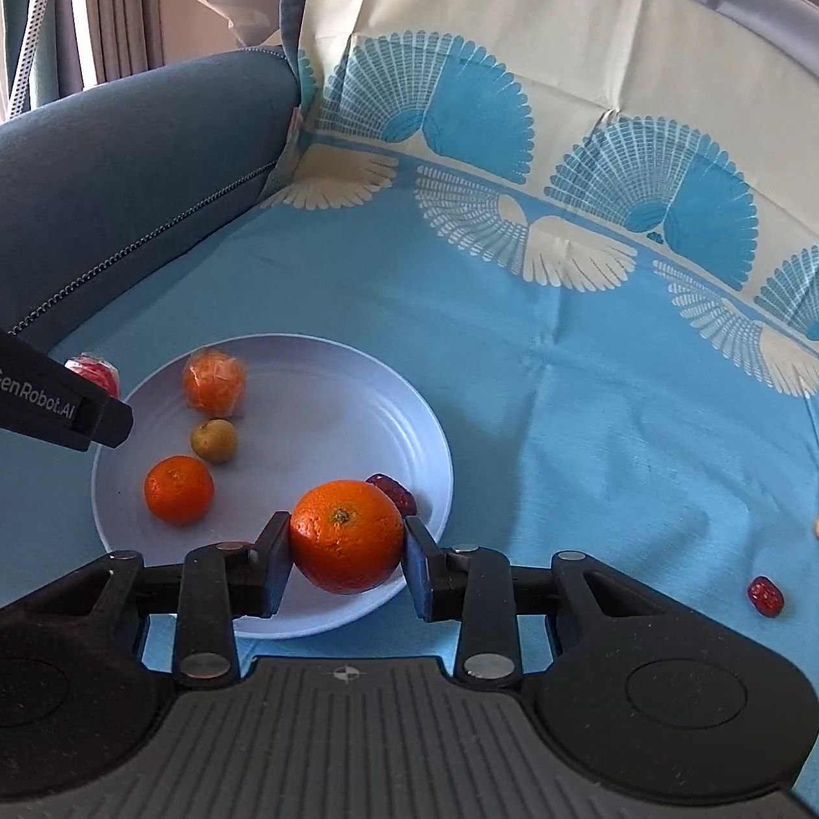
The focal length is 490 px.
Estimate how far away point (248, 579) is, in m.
0.095
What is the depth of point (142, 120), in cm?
34.7
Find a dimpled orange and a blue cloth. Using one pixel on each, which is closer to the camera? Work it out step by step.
Dimpled orange: pixel (345, 537), depth ≈ 12.4 cm
Blue cloth: pixel (579, 419), depth ≈ 31.9 cm
Comparison: 12.4 < 31.9
Closer to the camera: dimpled orange
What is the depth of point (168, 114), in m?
0.368
